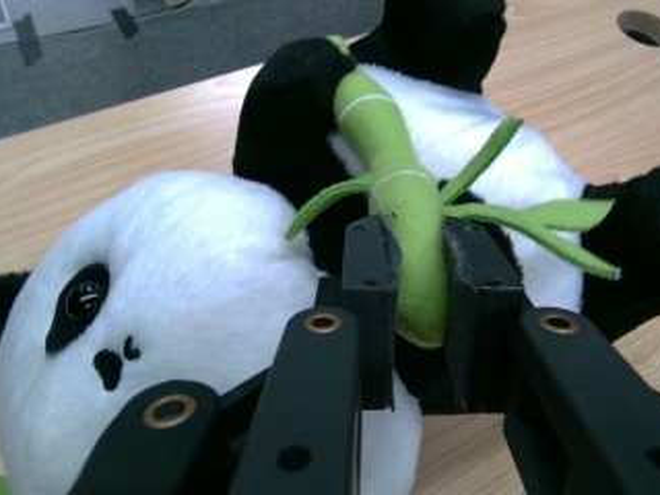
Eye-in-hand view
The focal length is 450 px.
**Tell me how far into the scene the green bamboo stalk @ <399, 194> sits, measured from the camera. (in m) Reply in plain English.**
Close to 0.113 m.

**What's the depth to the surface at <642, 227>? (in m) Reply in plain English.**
0.119 m, roughly.

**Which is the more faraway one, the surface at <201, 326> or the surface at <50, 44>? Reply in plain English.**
The more distant is the surface at <50, 44>.

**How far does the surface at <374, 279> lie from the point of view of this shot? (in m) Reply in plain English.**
0.080 m, roughly.

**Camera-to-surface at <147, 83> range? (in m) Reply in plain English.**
Roughly 1.226 m from the viewpoint.

